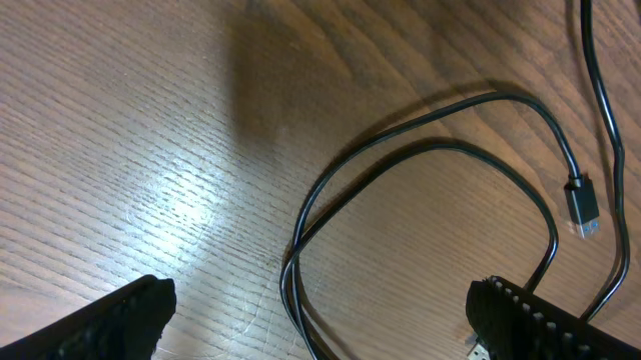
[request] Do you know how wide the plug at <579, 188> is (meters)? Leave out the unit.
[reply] 0.017
